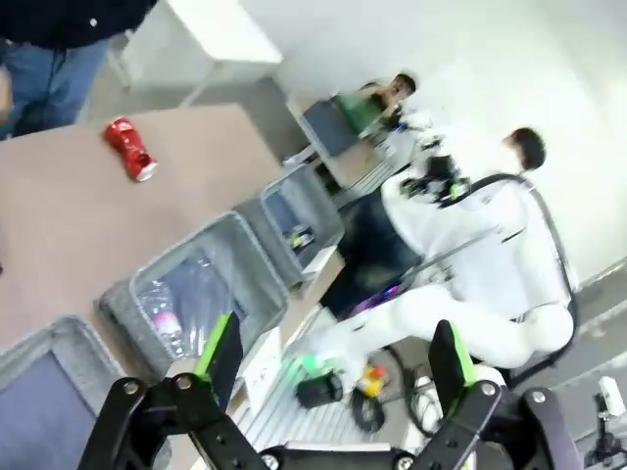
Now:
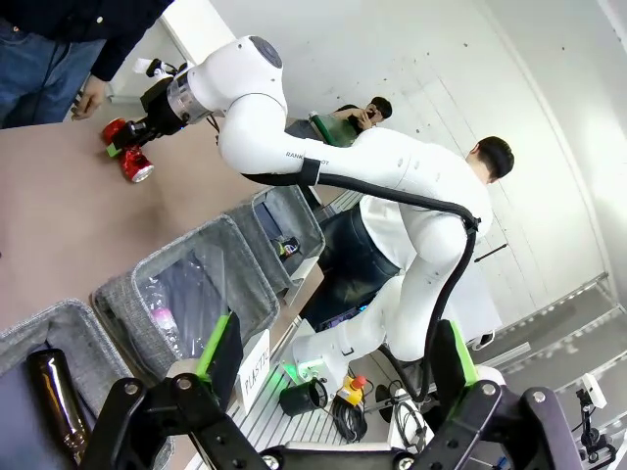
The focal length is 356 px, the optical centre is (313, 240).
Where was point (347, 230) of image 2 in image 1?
[368, 215]
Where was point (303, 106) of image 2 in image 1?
[325, 85]
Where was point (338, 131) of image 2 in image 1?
[360, 111]
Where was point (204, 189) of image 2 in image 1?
[214, 182]
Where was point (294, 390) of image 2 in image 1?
[310, 382]
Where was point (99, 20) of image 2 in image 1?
[93, 22]
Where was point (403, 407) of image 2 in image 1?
[423, 398]
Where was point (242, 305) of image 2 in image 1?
[252, 302]
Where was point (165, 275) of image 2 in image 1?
[171, 276]
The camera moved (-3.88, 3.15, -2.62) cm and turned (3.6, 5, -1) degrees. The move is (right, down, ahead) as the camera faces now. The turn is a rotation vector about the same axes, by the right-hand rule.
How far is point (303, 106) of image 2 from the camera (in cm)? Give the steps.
In image 1: (325, 85)
Lens distortion: too large to triangulate
Depth ≈ 313.0 cm
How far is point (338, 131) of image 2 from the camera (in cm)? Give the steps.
In image 1: (360, 111)
Lens distortion: too large to triangulate
Depth ≈ 201.3 cm
